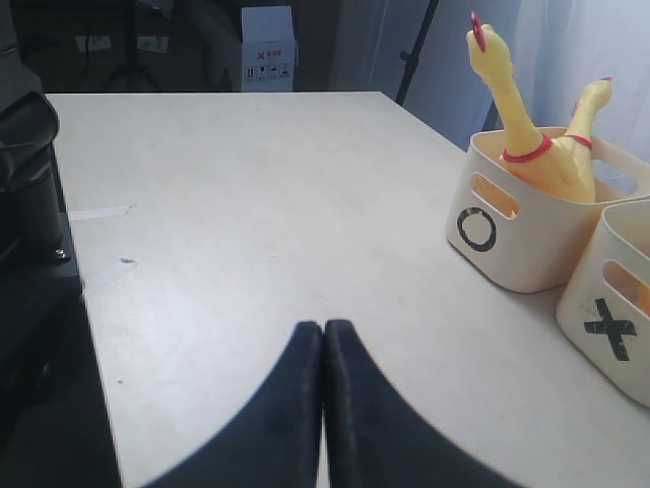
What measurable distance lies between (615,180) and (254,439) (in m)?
0.780

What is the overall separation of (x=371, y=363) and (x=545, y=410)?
0.461 metres

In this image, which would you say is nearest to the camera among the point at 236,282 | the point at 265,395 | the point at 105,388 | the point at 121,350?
the point at 265,395

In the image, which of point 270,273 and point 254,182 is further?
point 254,182

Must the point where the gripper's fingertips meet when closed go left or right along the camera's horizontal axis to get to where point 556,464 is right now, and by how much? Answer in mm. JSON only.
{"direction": "right", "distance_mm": 200}

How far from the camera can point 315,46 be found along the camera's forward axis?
203.4cm

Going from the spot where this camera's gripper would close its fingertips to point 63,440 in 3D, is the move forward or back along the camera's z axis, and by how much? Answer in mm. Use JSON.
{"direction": "forward", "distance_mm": 262}

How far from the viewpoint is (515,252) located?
0.590m

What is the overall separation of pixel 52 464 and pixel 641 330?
20.49 inches

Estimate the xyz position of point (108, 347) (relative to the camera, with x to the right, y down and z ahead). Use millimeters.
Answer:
(-194, 112, 454)

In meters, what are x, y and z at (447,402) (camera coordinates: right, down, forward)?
(0.115, 0.167, 0.468)

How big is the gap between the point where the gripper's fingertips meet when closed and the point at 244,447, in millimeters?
53

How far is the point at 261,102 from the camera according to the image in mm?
998

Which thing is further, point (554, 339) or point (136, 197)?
point (136, 197)

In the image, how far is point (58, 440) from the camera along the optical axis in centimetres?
38.2

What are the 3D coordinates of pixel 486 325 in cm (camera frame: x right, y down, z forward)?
(18.3, 11.6, 56.4)

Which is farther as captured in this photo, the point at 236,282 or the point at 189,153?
the point at 189,153

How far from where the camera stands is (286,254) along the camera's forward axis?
60.9 centimetres

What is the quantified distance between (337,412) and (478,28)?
1.631 ft

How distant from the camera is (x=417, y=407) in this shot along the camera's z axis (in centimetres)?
45.7

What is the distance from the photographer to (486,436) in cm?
44.4

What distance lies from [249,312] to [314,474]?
1.524 feet

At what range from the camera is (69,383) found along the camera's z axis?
0.423 meters

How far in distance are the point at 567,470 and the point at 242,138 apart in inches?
25.44

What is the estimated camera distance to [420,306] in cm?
57.2

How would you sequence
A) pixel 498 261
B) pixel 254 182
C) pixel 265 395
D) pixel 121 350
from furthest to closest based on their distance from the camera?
1. pixel 254 182
2. pixel 498 261
3. pixel 121 350
4. pixel 265 395

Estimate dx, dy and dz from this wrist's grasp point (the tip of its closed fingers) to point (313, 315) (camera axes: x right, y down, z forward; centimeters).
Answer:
(-1.0, 6.7, 41.0)
